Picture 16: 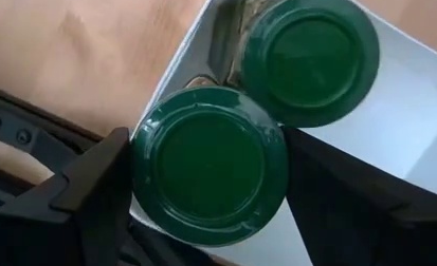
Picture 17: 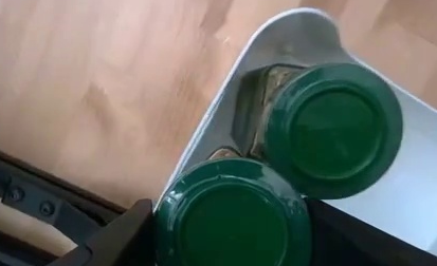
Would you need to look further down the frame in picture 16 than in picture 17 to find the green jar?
no
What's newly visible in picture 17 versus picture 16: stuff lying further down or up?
up
